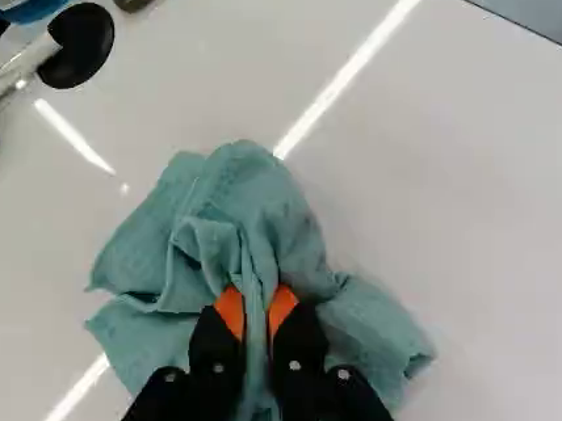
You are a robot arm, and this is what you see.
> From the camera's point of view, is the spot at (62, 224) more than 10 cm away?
Yes
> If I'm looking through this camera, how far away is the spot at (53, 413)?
Maybe 21.2 cm.
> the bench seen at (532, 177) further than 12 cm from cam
Yes
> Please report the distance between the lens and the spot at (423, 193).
Somewhere near 21.2 cm.
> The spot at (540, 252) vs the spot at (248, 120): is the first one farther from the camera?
No
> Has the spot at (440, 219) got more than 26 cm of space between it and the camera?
No
